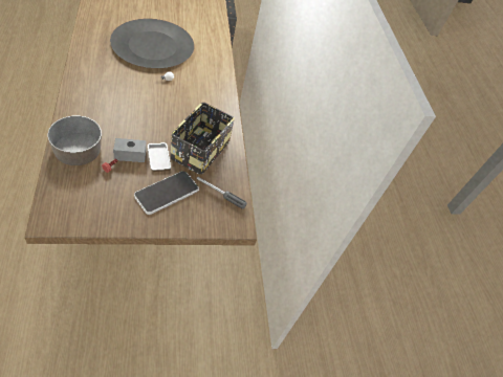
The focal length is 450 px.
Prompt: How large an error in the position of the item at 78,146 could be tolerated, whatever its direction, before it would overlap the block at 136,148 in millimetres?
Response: Approximately 33 millimeters.

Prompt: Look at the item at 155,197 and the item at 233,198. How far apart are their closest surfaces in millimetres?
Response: Approximately 10 millimeters.

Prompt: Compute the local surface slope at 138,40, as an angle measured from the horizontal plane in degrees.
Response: Approximately 0 degrees.

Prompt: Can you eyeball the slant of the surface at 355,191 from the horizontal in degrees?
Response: Approximately 90 degrees.

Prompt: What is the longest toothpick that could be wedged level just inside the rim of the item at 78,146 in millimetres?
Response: Approximately 121 millimeters.

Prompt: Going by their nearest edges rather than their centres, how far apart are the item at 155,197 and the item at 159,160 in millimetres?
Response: Approximately 21 millimeters.

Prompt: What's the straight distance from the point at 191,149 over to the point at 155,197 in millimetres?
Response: Approximately 145 millimeters.

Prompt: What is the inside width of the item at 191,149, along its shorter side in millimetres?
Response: Approximately 93 millimeters.

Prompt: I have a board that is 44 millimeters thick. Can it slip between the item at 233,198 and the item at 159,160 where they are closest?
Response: Yes.

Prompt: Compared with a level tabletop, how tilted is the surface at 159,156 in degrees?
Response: Approximately 0 degrees.

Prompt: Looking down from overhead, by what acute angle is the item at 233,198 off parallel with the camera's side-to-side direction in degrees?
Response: Approximately 30 degrees.

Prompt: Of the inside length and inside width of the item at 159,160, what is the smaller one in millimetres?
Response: Approximately 45 millimeters.

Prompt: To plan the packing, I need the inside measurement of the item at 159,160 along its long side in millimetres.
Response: Approximately 84 millimeters.

